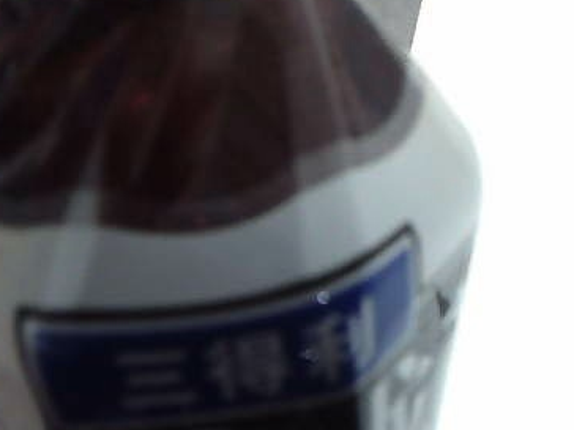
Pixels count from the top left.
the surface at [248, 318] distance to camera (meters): 0.06
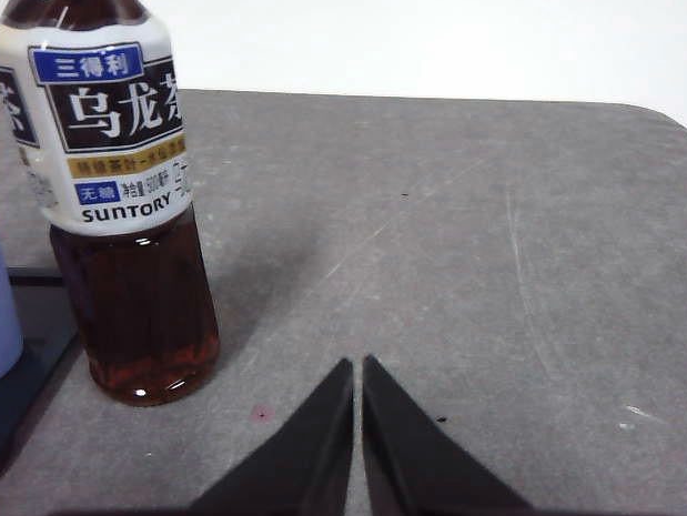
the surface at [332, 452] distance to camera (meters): 0.09
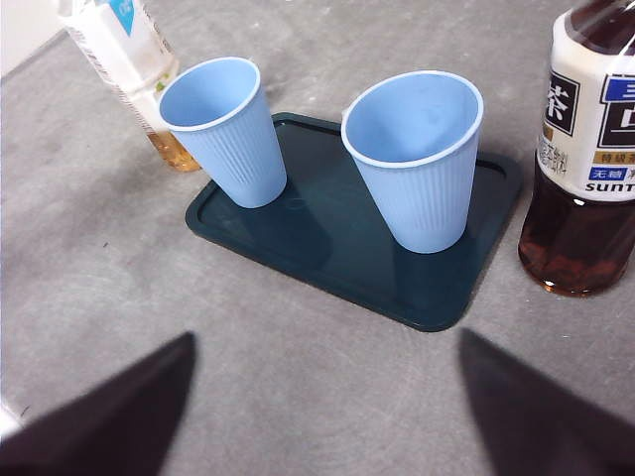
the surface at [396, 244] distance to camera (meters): 0.34
